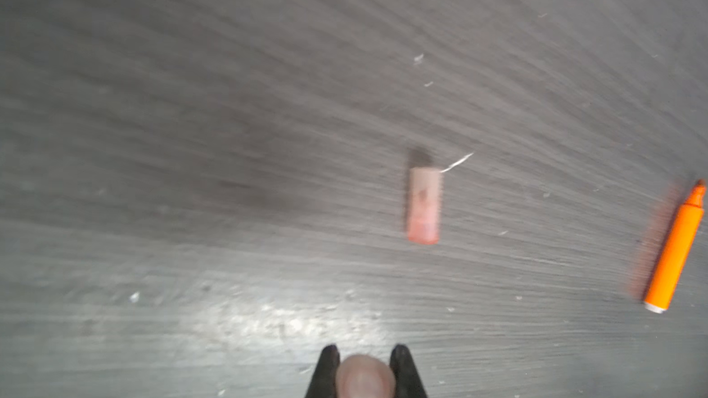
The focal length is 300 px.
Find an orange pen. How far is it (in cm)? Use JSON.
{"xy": [673, 257], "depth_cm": 27.9}
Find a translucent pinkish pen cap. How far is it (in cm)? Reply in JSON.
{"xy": [364, 377], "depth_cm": 7.6}
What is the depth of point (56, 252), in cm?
10.7
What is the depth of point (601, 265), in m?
0.250
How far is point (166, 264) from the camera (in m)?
0.121
